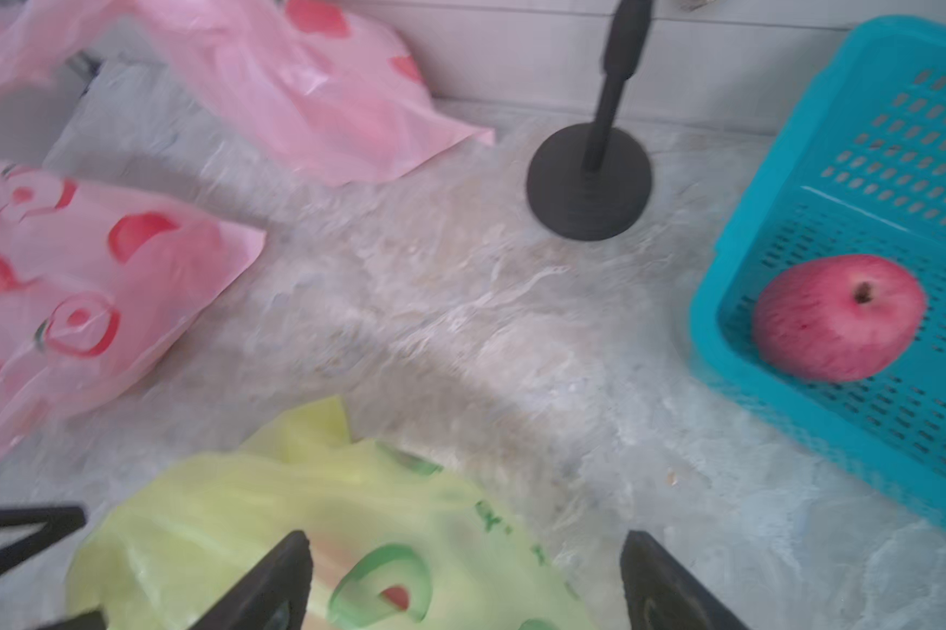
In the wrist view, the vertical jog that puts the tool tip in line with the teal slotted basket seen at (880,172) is 6.7 cm up.
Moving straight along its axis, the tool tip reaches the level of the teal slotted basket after 24.8 cm.
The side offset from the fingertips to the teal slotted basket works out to 32.0 cm to the right.
